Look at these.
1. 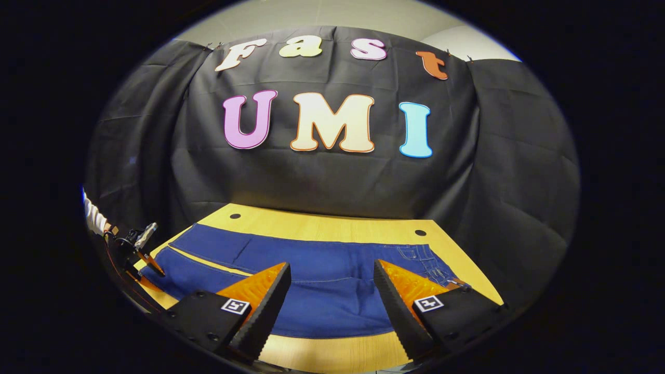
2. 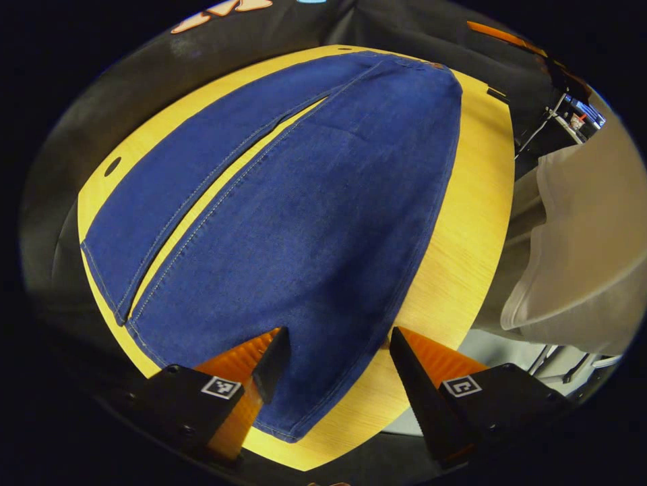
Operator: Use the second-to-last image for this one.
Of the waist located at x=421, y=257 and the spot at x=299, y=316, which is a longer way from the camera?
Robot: The waist located at x=421, y=257
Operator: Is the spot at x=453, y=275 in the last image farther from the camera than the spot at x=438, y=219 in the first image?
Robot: No
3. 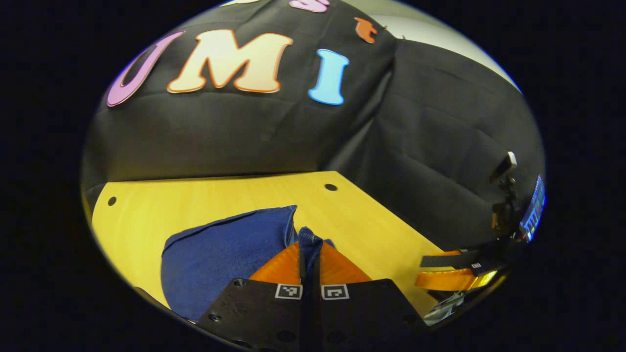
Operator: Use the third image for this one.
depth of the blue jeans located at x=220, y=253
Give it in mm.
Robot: 209 millimeters
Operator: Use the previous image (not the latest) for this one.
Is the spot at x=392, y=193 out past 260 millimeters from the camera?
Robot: No
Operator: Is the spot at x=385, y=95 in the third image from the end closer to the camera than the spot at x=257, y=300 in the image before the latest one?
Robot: No
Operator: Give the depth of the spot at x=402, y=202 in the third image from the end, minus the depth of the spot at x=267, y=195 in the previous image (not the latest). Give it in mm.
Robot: 635 millimeters
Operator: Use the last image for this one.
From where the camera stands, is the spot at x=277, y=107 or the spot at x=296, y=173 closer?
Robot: The spot at x=277, y=107
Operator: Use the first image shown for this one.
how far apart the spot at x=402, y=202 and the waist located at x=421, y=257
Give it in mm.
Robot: 384 millimeters
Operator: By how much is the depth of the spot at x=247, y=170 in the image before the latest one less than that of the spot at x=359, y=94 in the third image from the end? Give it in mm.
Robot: 463 millimeters
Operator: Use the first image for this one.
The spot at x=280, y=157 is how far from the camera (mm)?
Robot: 721 millimeters
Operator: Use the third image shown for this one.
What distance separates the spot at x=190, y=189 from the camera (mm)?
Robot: 355 millimeters
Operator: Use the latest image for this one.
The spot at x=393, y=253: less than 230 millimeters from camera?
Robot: No
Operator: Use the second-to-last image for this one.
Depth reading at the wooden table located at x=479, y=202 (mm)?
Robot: 164 millimeters
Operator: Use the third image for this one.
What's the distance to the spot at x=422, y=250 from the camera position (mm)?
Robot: 335 millimeters
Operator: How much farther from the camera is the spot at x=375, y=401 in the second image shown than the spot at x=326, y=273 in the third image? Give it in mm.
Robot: 30 millimeters
